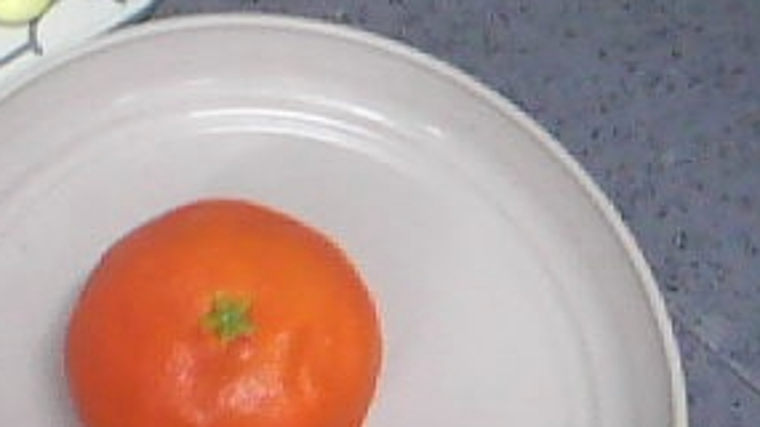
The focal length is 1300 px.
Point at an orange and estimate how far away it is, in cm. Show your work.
Location: (225, 340)
Edge pixels: (84, 285), (361, 424)
Apparent size = sqrt((361 - 84)^2 + (424 - 285)^2) = 310 px
Real size: about 6.8 cm
Depth = focal length * real size / apparent size = 1300 * 6.8 / 310 = 28.5 cm
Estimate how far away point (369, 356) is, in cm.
29.0
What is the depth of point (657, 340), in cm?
32.8
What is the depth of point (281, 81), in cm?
35.7
